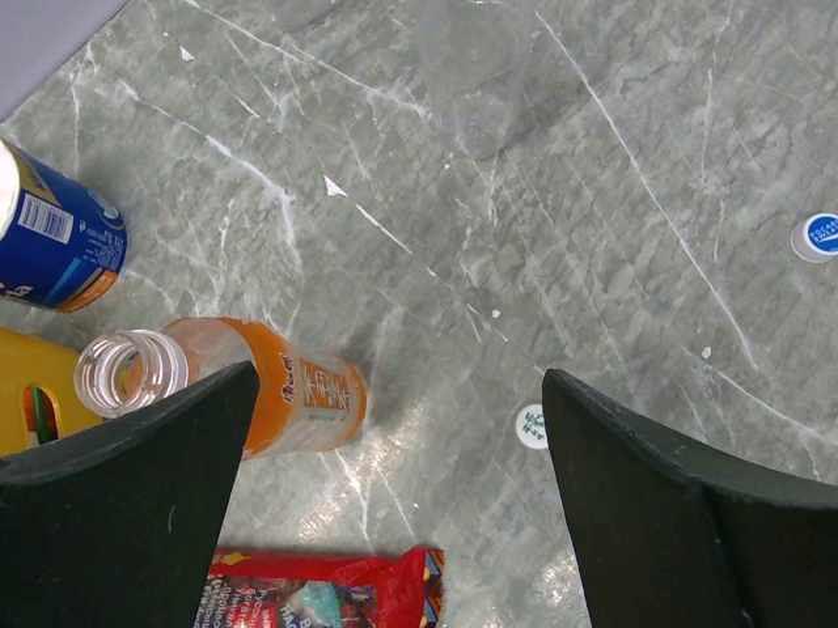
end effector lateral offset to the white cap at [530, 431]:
8cm right
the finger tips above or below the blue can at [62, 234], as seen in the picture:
below
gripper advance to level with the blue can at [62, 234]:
19cm
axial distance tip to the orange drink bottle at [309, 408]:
4cm
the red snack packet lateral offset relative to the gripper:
10cm left
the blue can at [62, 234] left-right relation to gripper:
left
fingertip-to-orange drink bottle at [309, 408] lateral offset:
5cm left
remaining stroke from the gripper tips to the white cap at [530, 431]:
8cm
